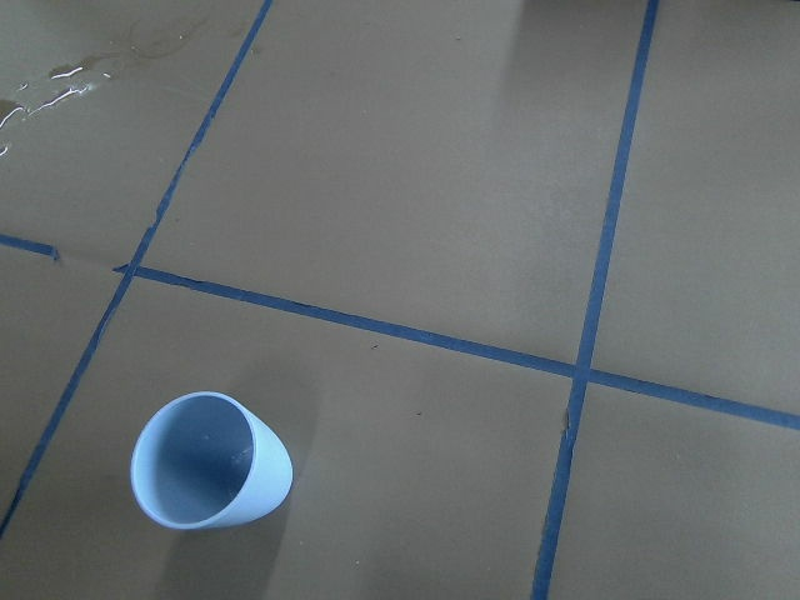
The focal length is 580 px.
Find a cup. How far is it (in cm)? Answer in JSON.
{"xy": [209, 468], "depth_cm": 42.5}
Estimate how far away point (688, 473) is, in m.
0.39
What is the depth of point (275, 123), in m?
0.57
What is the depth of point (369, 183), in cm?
52.4
